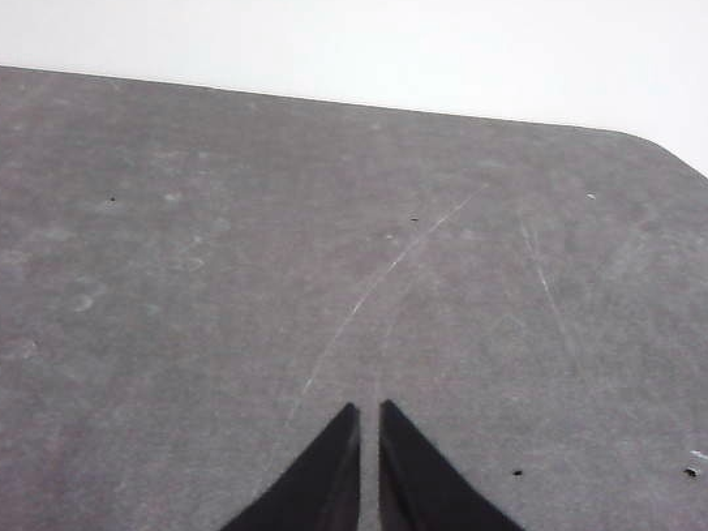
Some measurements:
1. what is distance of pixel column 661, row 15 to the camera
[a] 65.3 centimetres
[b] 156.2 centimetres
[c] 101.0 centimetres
[a] 65.3 centimetres
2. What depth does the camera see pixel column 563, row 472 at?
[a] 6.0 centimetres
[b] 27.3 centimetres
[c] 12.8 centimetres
[b] 27.3 centimetres
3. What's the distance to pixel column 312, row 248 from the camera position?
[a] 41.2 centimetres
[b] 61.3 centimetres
[a] 41.2 centimetres
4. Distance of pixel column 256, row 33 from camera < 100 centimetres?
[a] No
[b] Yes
[b] Yes
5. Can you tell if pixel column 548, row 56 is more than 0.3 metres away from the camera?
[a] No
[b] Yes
[b] Yes
